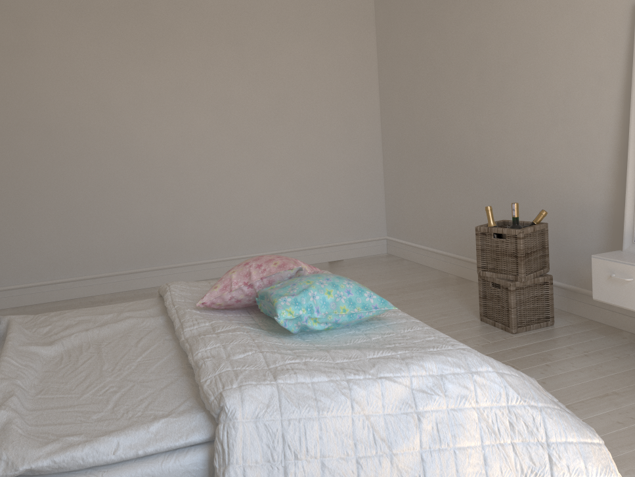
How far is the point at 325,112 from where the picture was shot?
192 inches

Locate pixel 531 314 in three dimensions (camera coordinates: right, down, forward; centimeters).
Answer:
(112, 39, 307)

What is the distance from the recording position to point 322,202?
4.99m

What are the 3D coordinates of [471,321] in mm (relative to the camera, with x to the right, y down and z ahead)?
(855, 456, 3267)

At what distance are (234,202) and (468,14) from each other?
2285 millimetres

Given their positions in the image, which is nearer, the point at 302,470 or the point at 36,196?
the point at 302,470

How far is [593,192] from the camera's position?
9.95 ft

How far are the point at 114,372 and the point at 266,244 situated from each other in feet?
10.9

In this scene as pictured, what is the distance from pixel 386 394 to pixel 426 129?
3375 mm

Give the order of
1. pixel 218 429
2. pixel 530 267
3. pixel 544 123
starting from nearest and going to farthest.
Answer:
pixel 218 429
pixel 530 267
pixel 544 123

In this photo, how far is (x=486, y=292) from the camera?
3205 millimetres

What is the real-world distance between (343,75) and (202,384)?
4.01 metres

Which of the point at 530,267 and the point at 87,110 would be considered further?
the point at 87,110

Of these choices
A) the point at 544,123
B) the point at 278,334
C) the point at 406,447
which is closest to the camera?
the point at 406,447

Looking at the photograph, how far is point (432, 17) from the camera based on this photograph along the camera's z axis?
4145 millimetres

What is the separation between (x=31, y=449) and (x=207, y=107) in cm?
366

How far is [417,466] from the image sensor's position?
4.33 ft

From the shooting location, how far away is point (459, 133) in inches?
159

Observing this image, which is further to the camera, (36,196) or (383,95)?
(383,95)

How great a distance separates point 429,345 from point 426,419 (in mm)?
213

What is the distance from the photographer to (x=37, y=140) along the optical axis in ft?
13.5

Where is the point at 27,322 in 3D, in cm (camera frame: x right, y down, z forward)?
(-100, 28, 204)

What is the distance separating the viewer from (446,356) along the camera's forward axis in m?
1.46
